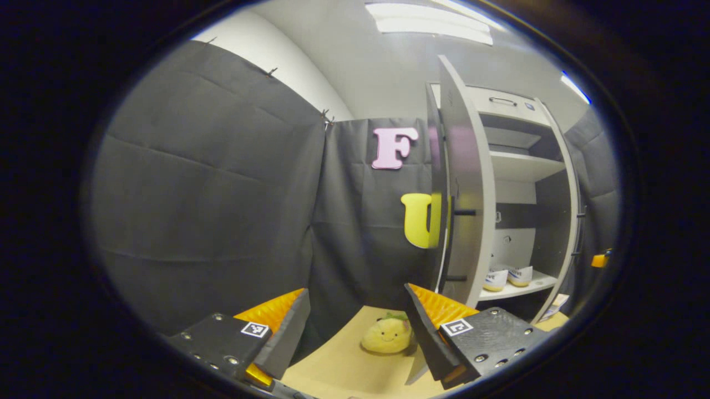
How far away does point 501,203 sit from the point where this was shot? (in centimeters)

About 57.3 cm.

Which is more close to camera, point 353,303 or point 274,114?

point 274,114

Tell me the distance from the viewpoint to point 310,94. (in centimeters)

Point 310,94 sits about 148.1 cm away.

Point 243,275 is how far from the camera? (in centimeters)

56.7 cm.

